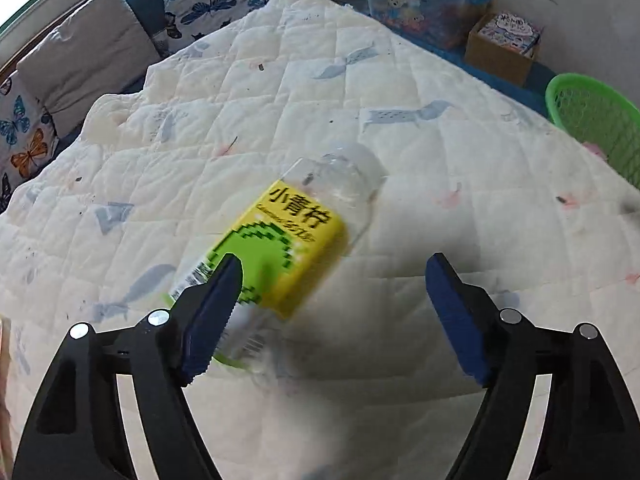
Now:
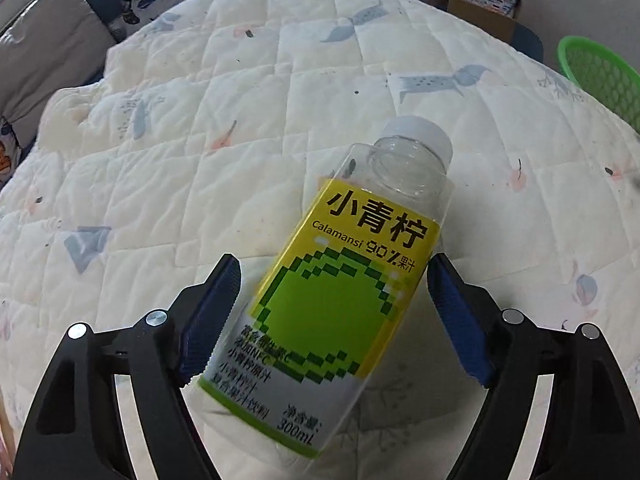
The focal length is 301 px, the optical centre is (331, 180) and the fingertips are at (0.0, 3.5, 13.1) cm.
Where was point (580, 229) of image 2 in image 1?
[511, 249]
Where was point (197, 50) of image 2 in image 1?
[218, 77]
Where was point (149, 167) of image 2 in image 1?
[169, 165]
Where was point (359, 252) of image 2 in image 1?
[279, 226]
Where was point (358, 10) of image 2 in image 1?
[352, 51]
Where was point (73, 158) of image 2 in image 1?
[111, 151]
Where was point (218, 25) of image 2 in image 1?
[238, 57]
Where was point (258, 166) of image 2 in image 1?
[245, 171]
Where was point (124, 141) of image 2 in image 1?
[153, 143]
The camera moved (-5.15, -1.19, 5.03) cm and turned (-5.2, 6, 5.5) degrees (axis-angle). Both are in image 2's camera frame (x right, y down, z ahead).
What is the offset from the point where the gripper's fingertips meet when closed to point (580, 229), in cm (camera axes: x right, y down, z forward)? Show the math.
In image 1: (511, 249)
Lens distortion: too large to triangulate
Depth ≈ 14.1 cm
Right of the camera ≈ 16.0 cm
Down from the camera ≈ 3.1 cm
From the fingertips = (right, down, depth) - fingertips = (16.0, 3.1, 14.1) - (0.0, 3.5, 13.1) = (16.0, -0.4, 1.0) cm
Would the fingertips close on that exact spot? no
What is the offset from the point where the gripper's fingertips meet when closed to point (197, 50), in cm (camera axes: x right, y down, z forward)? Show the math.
In image 1: (218, 77)
Lens distortion: too large to triangulate
Depth ≈ 25.1 cm
Right of the camera ≈ -13.0 cm
Down from the camera ≈ -12.5 cm
From the fingertips = (right, down, depth) - fingertips = (-13.0, -12.5, 25.1) - (0.0, 3.5, 13.1) = (-13.0, -16.0, 12.0) cm
Would the fingertips close on that exact spot? no
